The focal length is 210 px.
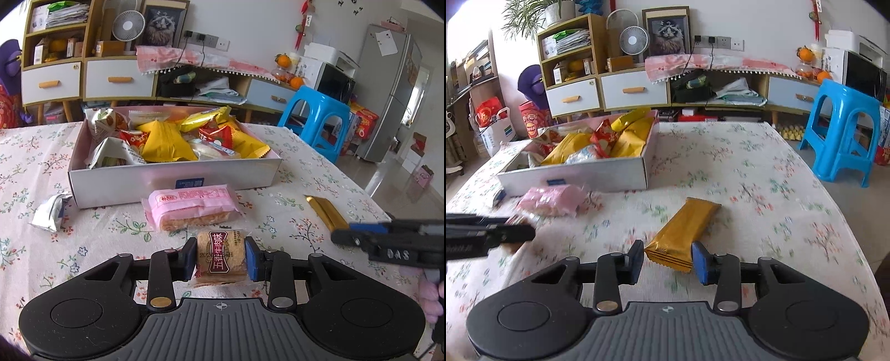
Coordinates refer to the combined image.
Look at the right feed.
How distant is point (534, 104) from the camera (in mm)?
1070

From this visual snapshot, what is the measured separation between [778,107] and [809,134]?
235 millimetres

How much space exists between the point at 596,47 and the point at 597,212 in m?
1.09

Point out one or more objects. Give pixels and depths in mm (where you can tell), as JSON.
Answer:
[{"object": "gold bar", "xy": [682, 230], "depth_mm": 151}, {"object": "blue stool", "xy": [845, 130]}, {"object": "pink packet", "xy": [551, 200], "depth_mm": 206}]

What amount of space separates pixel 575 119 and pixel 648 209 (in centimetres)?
124.2

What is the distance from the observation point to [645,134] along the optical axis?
28.4 cm

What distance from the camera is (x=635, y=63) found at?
38.39 inches

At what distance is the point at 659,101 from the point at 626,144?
885mm

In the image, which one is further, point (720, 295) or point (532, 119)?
point (532, 119)

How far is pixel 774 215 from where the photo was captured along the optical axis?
0.676ft

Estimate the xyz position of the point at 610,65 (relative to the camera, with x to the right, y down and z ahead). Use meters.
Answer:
(-0.311, -0.691, 0.907)

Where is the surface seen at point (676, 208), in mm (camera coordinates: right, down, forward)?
(8, 13, 226)

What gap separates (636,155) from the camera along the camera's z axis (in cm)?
25.6

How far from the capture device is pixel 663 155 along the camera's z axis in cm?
32.4

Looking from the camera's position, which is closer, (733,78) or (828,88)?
(828,88)

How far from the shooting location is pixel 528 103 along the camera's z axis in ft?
3.58

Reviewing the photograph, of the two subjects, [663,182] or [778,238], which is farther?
[663,182]

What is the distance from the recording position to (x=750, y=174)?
0.887 ft
